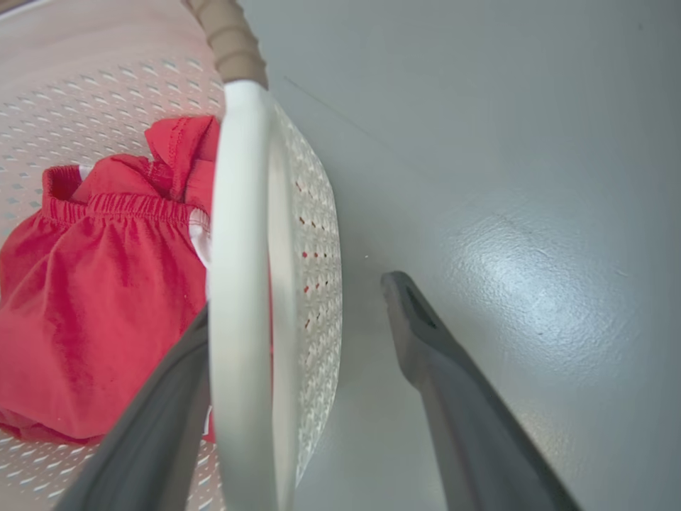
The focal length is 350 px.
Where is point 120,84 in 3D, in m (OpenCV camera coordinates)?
(-0.106, -0.083, 0.157)

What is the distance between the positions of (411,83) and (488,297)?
0.426 ft

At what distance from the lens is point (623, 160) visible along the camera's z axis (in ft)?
0.607

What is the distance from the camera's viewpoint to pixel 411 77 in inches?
8.18

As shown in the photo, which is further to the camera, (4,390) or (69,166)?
(69,166)

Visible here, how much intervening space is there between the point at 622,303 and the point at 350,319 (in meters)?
0.137

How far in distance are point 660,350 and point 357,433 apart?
16.1 cm

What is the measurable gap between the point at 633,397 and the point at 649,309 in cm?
4.5

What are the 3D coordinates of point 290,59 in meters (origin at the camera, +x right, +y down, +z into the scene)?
(-0.032, -0.124, 0.218)

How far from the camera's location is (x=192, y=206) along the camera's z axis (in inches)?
6.85

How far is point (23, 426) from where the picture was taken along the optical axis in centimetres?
16.9

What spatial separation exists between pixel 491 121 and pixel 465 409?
0.575 feet

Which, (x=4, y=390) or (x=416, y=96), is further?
(x=416, y=96)

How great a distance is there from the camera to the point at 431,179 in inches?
8.13

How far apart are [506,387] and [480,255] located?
0.072 metres

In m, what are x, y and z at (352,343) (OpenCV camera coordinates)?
(0.007, 0.052, 0.208)

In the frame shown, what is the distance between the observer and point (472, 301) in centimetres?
20.1

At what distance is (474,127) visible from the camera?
0.202m

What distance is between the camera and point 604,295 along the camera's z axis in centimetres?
18.8

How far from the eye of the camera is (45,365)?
146 mm
